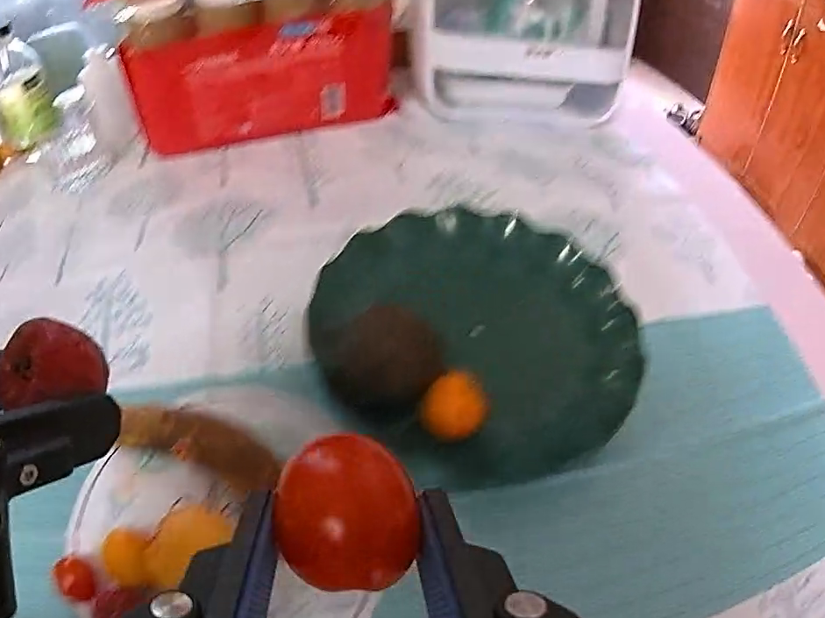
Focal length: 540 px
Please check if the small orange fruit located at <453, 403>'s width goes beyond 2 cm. yes
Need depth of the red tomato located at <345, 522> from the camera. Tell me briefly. About 10 cm from the camera.
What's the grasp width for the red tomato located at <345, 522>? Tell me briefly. Roughly 3 cm.
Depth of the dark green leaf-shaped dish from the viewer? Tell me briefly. Estimated at 39 cm.
